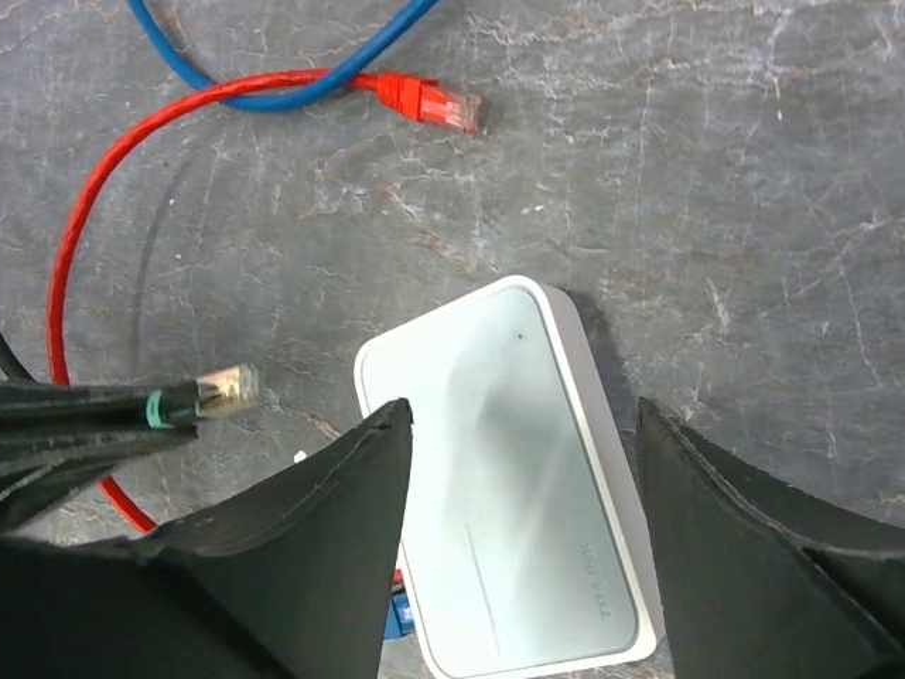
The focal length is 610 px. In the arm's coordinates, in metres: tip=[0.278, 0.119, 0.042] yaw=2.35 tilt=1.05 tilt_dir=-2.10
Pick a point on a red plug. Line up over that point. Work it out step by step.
Red plug: at (413, 95)
Where the gripper would land: (546, 411)
Offset right in the image ~ -0.049 m
Offset up in the image ~ 0.102 m
Image right, in the arm's axes = (cos(yaw), sin(yaw)) = (cos(2.35), sin(2.35)) = (-0.703, 0.711)
Image up, in the arm's axes = (-sin(yaw), cos(yaw)) = (-0.711, -0.703)
Move = offset right * image right + offset up * image up = -0.049 * (-0.703, 0.711) + 0.102 * (-0.711, -0.703) = (-0.038, -0.107) m
Goal = tip + move = (0.278, 0.119) + (-0.038, -0.107) = (0.240, 0.012) m
Distance to move = sqrt((-0.038)**2 + (-0.107)**2) = 0.114 m
Lined up before moving (within 0.02 m)? 0.114 >= 0.02, so no
